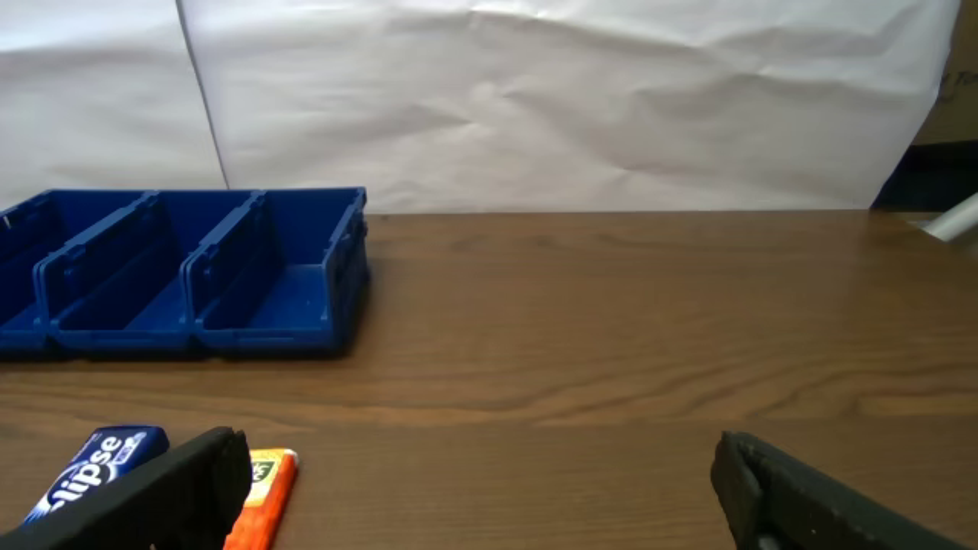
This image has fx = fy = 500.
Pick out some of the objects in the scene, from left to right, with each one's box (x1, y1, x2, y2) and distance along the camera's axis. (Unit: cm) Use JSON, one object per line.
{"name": "white paper sheet", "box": [0, 0, 225, 208], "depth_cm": 52.8}
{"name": "blue plastic bin", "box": [0, 189, 144, 353], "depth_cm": 43.8}
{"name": "blue Eclipse mint tin", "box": [24, 425, 170, 524], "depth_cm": 27.1}
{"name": "blue plastic bin", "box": [35, 191, 252, 351], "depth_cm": 40.0}
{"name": "white paper sheet", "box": [183, 0, 957, 212], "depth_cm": 54.1}
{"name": "blue plastic bin", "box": [186, 188, 368, 351], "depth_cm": 48.5}
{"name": "white tube", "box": [923, 192, 978, 241], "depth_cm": 56.1}

